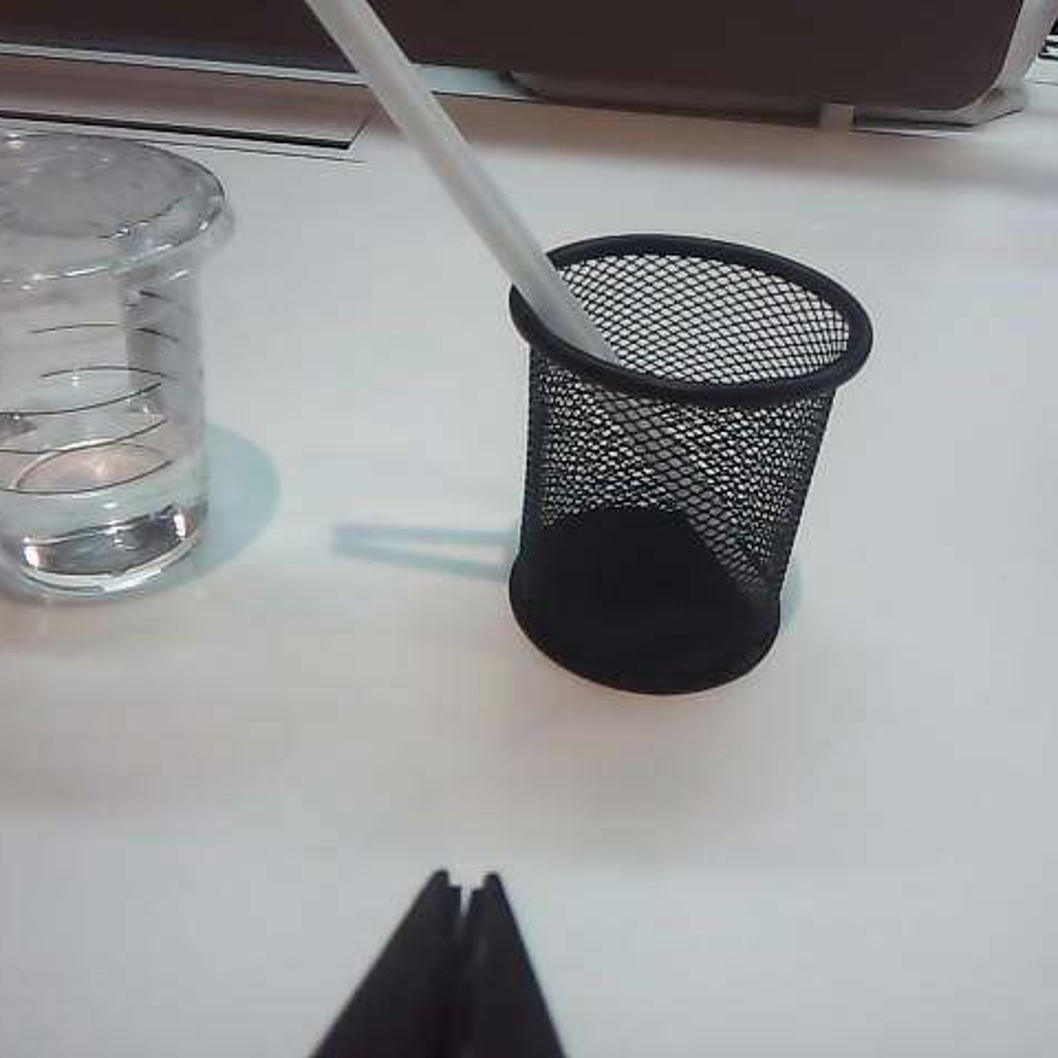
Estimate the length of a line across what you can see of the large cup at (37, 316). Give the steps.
Real span ~ 12.2 cm
Edges: (37, 135), (37, 583)
Apparent span = 583 - 135 = 448 px
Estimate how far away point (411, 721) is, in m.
0.267
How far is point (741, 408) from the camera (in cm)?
22.5
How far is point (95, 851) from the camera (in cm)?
22.9
